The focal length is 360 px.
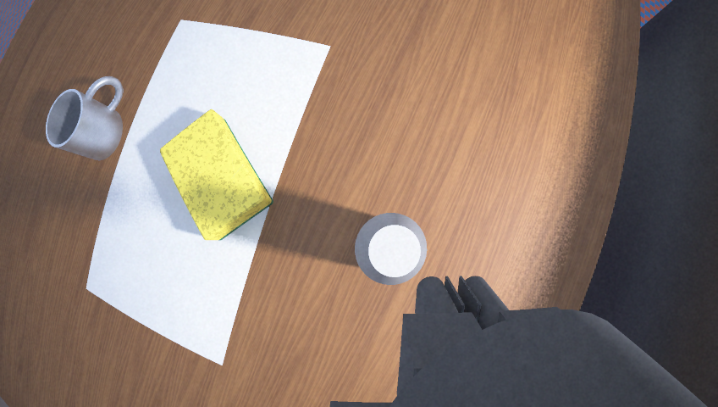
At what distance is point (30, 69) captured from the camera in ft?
1.29

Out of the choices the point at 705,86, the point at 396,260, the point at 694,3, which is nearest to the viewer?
the point at 396,260

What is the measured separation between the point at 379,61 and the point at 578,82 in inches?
9.42

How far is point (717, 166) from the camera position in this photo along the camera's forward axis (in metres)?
0.26

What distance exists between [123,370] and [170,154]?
0.905 ft

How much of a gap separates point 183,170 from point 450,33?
322 millimetres

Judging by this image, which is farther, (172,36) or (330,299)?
(172,36)

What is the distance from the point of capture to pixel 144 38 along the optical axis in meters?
0.38

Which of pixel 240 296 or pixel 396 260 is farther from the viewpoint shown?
pixel 240 296

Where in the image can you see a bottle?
(390, 248)

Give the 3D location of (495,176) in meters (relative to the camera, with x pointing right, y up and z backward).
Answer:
(0.139, 0.027, -0.343)

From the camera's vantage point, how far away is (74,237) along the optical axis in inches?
14.08

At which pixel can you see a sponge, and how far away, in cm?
[214,176], 31.9 cm

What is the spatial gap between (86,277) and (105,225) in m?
0.08

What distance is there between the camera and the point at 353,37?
1.197 ft

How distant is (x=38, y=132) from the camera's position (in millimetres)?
377

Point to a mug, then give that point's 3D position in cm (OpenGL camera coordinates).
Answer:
(92, 124), at (-29.6, 8.8, -31.2)

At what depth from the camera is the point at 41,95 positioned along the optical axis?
0.38 metres

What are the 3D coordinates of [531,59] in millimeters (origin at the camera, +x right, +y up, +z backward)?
(199, 166, -355)

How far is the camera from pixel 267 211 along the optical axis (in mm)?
350
